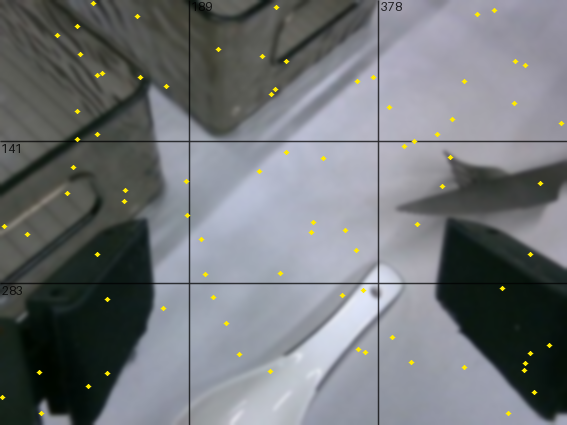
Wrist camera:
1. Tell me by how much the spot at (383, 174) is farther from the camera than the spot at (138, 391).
About 63 mm
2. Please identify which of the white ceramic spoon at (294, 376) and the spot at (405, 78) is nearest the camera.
The white ceramic spoon at (294, 376)
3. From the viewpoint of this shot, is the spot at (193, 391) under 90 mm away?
Nope
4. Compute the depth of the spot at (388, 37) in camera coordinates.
About 261 mm
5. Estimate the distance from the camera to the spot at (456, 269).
About 91 mm
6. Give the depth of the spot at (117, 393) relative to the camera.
About 151 mm
